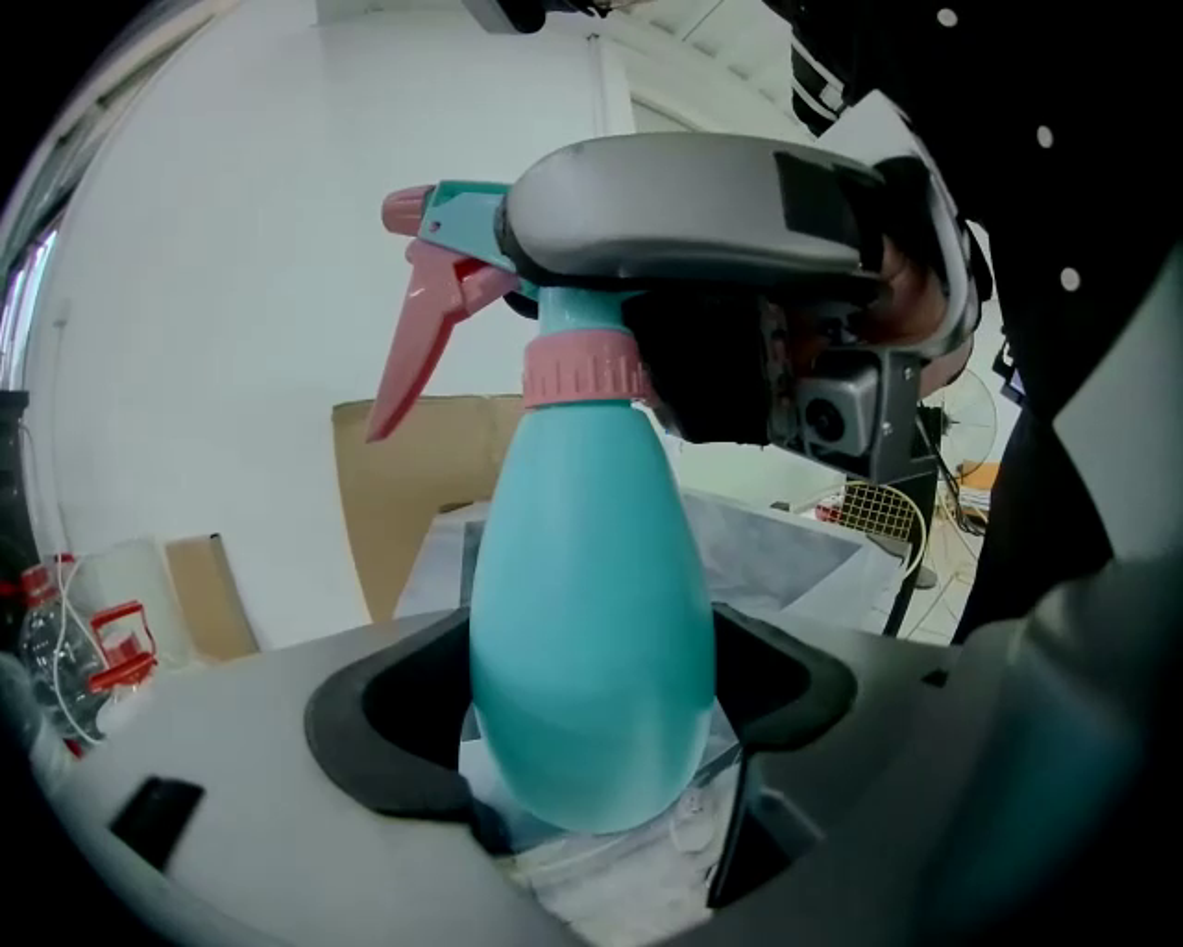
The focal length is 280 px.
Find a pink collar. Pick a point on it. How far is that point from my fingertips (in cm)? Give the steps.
Where the fingertips would meet: pixel (613, 598), depth ≈ 11.0 cm
Pink collar: pixel (581, 368), depth ≈ 6.6 cm
Forward = object depth - fingertip depth = 6.6 - 11.0 = -4.4 cm
Right of the fingertips ≈ -1.1 cm
Down from the fingertips ≈ -7.8 cm
Straight-line distance = √(forward² + right² + down²) = √((-4.4)² + (-1.1)² + (-7.8)²) = 9.0 cm
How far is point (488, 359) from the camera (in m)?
0.54
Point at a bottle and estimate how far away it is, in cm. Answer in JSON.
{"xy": [594, 629], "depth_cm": 4.9}
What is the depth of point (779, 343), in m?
0.10
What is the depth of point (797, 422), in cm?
11.0
